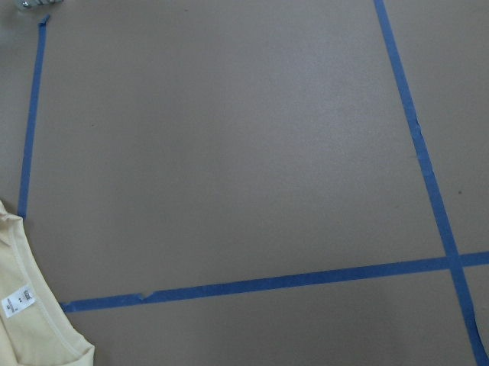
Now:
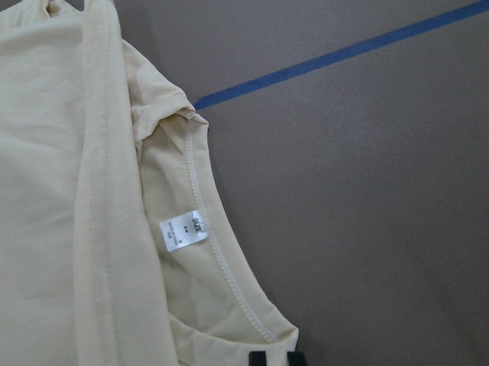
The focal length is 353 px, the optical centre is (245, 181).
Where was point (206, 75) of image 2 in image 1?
[165, 269]
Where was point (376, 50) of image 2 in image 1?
[307, 287]
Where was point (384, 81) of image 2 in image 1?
[305, 322]
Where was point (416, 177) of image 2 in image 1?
out of view
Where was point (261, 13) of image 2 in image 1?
[224, 214]
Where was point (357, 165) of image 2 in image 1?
out of view
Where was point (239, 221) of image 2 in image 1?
out of view
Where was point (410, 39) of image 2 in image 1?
[338, 283]
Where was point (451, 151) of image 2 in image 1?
out of view
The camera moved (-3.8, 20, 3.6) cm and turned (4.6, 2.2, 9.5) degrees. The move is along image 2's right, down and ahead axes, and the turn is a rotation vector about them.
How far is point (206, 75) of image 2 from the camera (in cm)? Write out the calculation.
Match in image 1: (165, 269)
Lens distortion: small
Corrected for the turn = (165, 269) rotated by (-4.6, -2.2, -9.5) degrees = (167, 314)
Shift in y = 314 - 75 = 239 px
Pixels from centre = 314 - 181 = 133 px
Depth = (focal length · move down - pixels from centre · move ahead) / shift = (353 · 20 - 133 · 3.6) / 239 = (7060 - 478.8) / 239 = 6581.2 / 239 = 27.5 cm
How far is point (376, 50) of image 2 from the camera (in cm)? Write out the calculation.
Match in image 1: (307, 287)
Lens distortion: small
Corrected for the turn = (307, 287) rotated by (-4.6, -2.2, -9.5) degrees = (314, 307)
Shift in y = 307 - 50 = 257 px
Pixels from centre = 307 - 181 = 126 px
Depth = (focal length · move down - pixels from centre · move ahead) / shift = (353 · 20 - 126 · 3.6) / 257 = (7060 - 453.6) / 257 = 6606.4 / 257 = 25.7 cm
